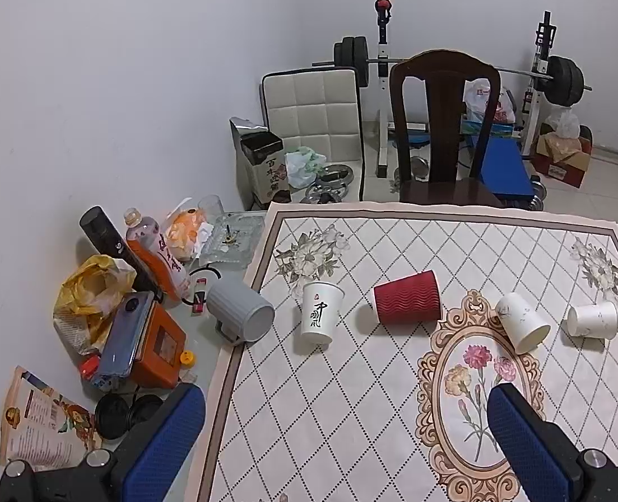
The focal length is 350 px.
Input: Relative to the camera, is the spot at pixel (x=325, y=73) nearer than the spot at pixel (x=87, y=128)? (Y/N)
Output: N
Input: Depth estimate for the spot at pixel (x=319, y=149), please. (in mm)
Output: 1447
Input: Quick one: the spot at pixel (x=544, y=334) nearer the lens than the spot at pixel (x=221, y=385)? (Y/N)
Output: Y
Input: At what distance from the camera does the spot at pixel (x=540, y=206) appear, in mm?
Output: 1575
